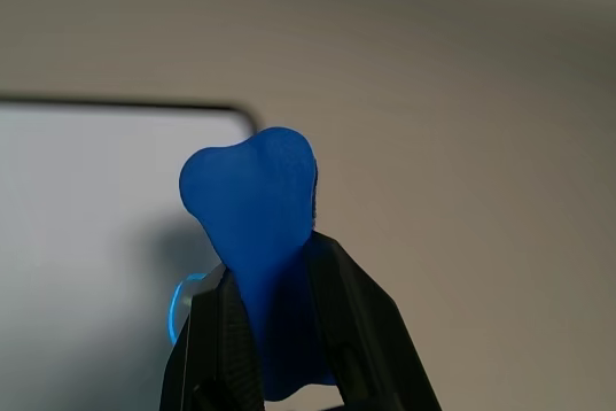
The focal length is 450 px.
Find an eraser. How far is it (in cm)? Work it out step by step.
Position in the image: (264, 217)
Opposite edges: (237, 145), (313, 382)
Size in the image = sqrt((313 - 237)**2 + (382 - 145)**2) = 249 px
Real size ~ 7.6 cm
Distance = focal length * real size / size in the image = 450 * 7.6 / 249 = 13.7 cm
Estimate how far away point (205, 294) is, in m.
0.120
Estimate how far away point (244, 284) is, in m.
0.135
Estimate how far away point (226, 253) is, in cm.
13.4
